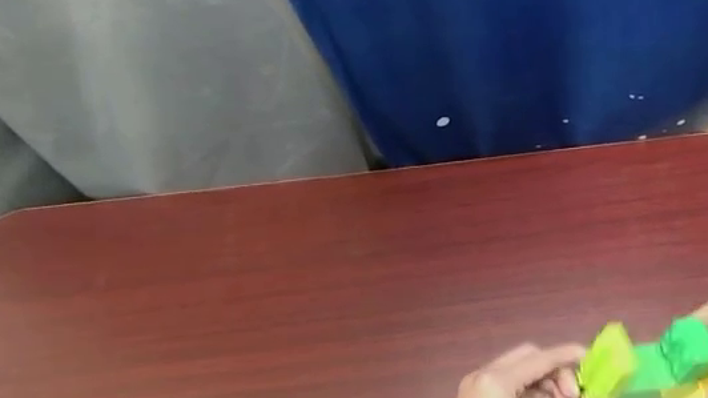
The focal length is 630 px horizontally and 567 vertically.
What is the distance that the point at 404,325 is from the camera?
494 millimetres

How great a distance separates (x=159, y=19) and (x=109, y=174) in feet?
0.771

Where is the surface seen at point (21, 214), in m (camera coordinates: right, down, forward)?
(-0.303, 0.014, 0.696)

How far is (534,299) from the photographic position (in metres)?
0.478

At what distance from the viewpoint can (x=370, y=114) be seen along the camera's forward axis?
0.547m

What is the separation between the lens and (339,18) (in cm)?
45.7

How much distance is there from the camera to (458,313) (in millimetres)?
488

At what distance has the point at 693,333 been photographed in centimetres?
35.1

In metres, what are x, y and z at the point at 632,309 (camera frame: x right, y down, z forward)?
(0.209, 0.095, 0.452)

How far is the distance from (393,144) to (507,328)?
21.2 cm

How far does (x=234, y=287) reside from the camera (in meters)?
0.558

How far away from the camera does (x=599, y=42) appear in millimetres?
452

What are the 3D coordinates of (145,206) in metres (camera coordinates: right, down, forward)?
(-0.189, 0.006, 0.664)

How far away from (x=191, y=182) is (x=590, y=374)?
42.0 centimetres

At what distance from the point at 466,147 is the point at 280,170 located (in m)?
0.173

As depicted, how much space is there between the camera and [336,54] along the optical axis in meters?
0.486
